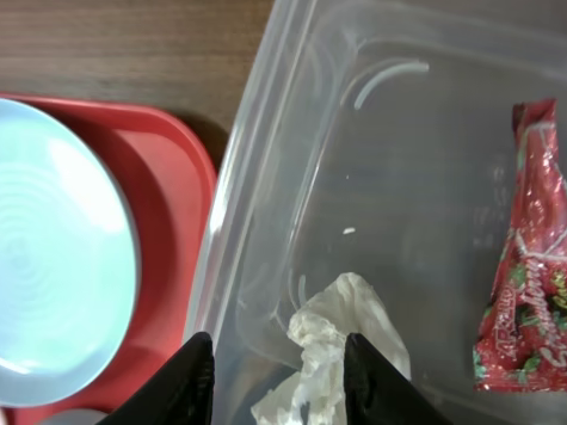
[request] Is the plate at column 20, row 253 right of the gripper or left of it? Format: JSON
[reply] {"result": "left"}
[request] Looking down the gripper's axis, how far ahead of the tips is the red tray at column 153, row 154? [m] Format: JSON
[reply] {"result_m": 0.14}
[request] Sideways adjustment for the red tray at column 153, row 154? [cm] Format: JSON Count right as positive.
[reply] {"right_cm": -7}
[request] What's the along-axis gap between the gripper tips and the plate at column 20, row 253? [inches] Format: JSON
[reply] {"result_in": 5}
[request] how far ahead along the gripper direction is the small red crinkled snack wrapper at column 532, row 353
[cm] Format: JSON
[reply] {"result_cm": 6}
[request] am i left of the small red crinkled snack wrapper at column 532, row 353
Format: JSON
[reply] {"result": true}
